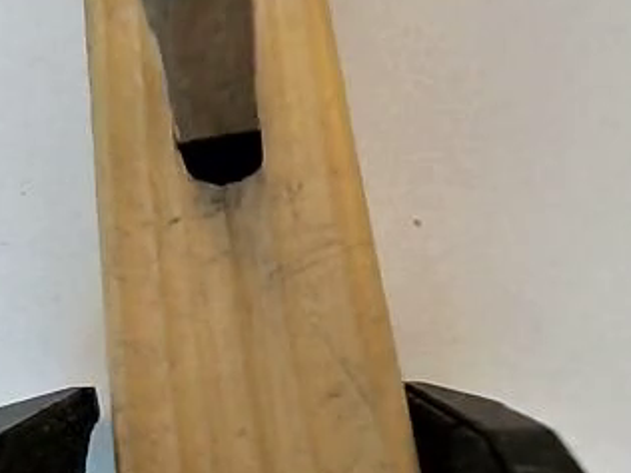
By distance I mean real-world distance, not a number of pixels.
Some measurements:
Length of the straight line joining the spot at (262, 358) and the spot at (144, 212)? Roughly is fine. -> approx. 3 centimetres
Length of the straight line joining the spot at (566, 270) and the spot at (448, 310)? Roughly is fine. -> approx. 2 centimetres
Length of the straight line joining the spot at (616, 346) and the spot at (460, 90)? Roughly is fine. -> approx. 5 centimetres
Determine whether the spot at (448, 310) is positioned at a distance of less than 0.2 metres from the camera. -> yes
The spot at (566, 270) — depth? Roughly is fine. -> approx. 11 centimetres
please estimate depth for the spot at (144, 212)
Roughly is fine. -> approx. 9 centimetres
